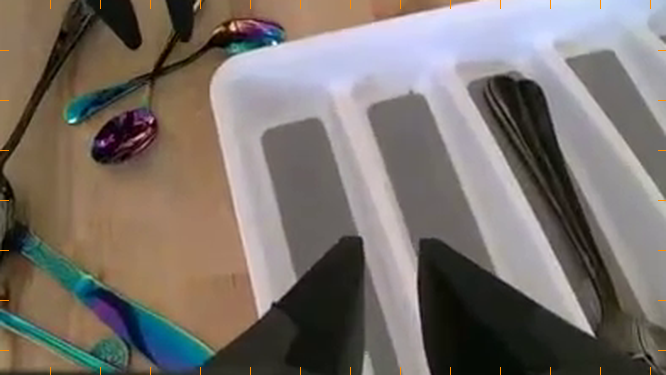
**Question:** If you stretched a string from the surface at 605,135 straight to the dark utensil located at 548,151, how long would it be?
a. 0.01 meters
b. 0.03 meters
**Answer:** b

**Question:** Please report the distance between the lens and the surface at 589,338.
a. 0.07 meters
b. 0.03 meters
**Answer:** a

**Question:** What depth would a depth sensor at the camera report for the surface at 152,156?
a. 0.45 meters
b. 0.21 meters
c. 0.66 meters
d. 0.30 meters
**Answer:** d

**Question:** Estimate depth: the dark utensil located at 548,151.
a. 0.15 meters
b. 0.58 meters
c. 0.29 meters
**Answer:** c

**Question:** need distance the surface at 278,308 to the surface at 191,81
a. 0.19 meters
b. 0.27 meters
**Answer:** b

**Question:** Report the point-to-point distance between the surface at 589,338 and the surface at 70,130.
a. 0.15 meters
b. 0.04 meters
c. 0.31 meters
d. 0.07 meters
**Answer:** c

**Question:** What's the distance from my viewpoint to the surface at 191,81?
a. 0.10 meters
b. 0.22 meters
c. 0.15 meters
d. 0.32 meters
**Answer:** d

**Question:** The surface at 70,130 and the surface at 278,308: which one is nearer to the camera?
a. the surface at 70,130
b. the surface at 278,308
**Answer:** b

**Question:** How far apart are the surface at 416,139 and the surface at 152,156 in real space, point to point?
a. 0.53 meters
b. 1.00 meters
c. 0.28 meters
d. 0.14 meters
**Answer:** d

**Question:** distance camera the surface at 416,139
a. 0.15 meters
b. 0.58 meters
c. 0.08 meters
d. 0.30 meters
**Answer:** d

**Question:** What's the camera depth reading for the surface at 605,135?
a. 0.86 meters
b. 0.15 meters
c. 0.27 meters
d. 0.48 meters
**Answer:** c

